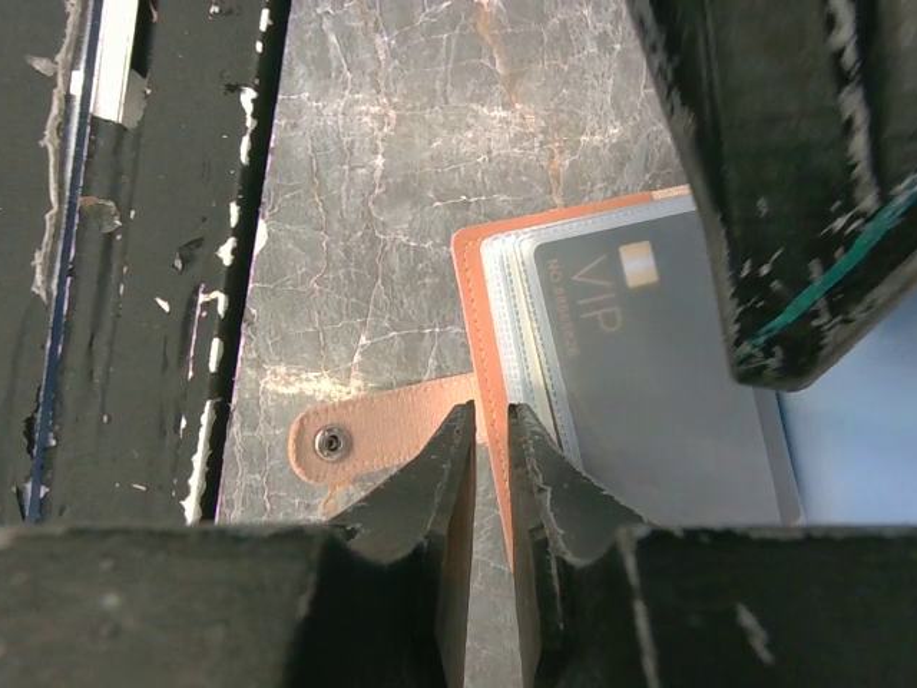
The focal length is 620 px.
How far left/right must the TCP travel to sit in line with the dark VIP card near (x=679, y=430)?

In the left-right direction, the dark VIP card near (x=679, y=430) is displaced from the claw by 5 cm right.

